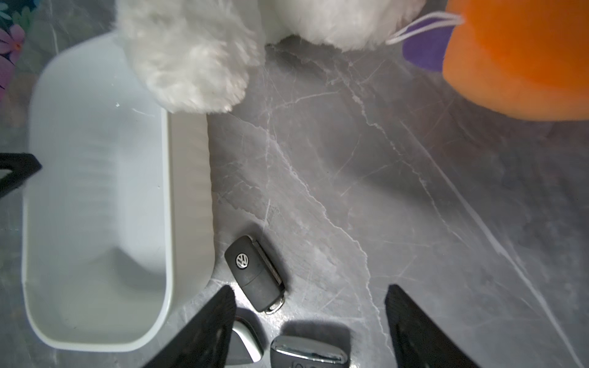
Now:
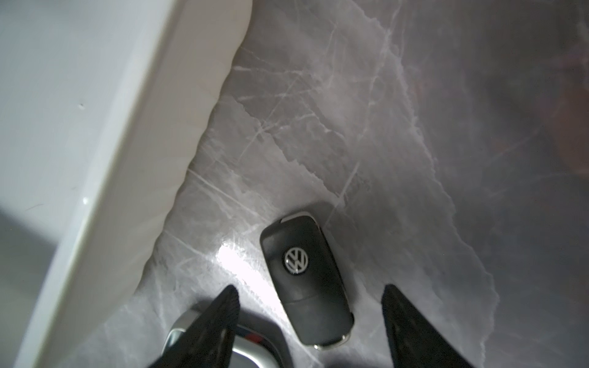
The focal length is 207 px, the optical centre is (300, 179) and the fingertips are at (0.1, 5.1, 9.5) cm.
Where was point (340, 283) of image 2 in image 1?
[268, 268]
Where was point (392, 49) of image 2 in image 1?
[271, 137]
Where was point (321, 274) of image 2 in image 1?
[256, 265]
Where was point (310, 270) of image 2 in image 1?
[250, 264]
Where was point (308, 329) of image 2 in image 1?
[256, 300]
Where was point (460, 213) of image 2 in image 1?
[328, 210]
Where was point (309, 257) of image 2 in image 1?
[248, 257]
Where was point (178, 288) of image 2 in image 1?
[193, 302]
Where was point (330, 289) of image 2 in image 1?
[262, 272]
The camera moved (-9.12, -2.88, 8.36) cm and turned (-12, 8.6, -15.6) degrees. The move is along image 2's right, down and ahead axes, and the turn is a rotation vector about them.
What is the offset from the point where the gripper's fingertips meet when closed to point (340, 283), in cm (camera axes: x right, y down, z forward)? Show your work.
Match in image 1: (268, 268)
Lens distortion: small
Corrected for the turn = (268, 268) rotated by (12, -8.6, 15.6) degrees = (221, 208)
Parallax in x = 221 − 340 = -119 px
Pixels from centre = 221 − 300 = -79 px
Depth = (focal length × move right − pixels from centre × move ahead) / parallax = (207 × (-9.12) − (-79) × 8.36) / (-119) = (-1887.84 − (-660.44)) / (-119) = -1227.4 / (-119) = 10.3 cm
Right of the camera ≈ 1.9 cm
Down from the camera ≈ 4.8 cm
Offset = (right, down, depth) − fingertips = (1.9, 4.8, 10.3) − (0.1, 5.1, 9.5) = (1.8, -0.3, 0.8) cm
Would the fingertips close on that exact spot? maybe
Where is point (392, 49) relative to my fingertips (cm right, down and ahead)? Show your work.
Match in image 1: (271, 137)
Lens distortion: small
Corrected for the turn = (271, 137) rotated by (12, -8.6, 15.6) degrees = (255, 76)
Parallax in x = 255 − 392 = -137 px
Pixels from centre = 255 − 300 = -45 px
Depth = (focal length × move right − pixels from centre × move ahead) / parallax = (207 × (-9.12) − (-45) × 8.36) / (-137) = (-1887.84 − (-376.2)) / (-137) = -1511.64 / (-137) = 11.0 cm
Right of the camera ≈ 4.8 cm
Down from the camera ≈ -6.5 cm
Offset = (right, down, depth) − fingertips = (4.8, -6.5, 11.0) − (0.1, 5.1, 9.5) = (4.7, -11.6, 1.5) cm
Would the fingertips close on that exact spot? no
